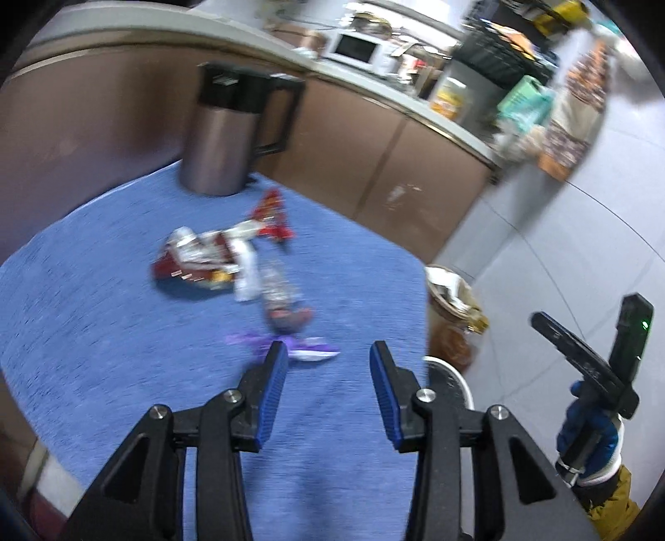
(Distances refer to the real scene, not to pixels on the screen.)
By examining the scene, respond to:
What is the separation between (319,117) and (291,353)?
1050 mm

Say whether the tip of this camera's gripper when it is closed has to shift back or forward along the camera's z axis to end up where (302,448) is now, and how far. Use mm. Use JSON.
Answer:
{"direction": "forward", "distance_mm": 64}

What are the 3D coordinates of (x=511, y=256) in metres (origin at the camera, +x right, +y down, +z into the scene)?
(0.710, -0.086, 0.803)

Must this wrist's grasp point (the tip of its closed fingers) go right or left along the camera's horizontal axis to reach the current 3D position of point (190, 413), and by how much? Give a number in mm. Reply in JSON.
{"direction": "left", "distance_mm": 46}

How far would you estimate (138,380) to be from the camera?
174 millimetres

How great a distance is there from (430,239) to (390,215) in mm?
230

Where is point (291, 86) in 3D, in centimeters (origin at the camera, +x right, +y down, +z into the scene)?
(-6.3, -33.2, 34.6)

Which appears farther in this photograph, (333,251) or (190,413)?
(333,251)

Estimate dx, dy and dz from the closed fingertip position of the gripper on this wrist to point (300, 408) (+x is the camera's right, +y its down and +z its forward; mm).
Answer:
(-27, 90, 94)

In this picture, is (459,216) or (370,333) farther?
(459,216)

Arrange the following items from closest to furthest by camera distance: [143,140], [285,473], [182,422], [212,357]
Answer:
[182,422] < [285,473] < [212,357] < [143,140]

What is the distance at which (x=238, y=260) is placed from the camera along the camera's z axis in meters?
0.298

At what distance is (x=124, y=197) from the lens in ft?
1.063

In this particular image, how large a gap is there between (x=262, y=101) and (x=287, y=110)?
5.1cm

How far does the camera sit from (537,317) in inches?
7.96

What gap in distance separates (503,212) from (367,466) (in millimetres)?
993

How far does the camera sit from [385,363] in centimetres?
9.6

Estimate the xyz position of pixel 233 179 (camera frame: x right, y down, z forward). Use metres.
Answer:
(-0.178, -0.186, 0.430)

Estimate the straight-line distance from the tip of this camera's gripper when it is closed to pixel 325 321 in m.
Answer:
0.187

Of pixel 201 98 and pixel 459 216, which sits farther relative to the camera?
pixel 459 216

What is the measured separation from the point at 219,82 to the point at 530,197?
1.057m

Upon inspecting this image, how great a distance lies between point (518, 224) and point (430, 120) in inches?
21.76

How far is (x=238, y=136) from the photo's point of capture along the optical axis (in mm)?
373

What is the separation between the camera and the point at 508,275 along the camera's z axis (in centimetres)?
78.6

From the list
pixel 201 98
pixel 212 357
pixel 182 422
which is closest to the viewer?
pixel 182 422

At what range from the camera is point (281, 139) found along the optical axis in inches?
16.49

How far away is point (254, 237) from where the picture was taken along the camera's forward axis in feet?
1.253
